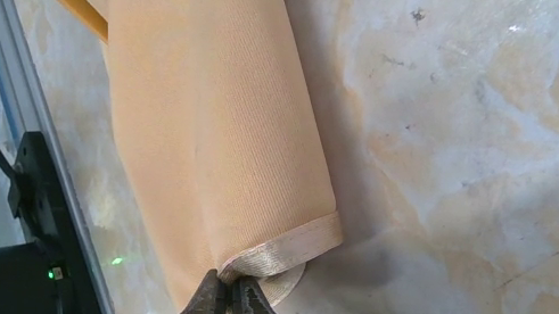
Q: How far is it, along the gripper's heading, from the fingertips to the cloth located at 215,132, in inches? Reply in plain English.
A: Depth-wise, along the approach, the cloth located at 215,132 lies in front of the fingers by 0.8 inches.
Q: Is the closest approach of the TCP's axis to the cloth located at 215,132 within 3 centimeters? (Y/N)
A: N
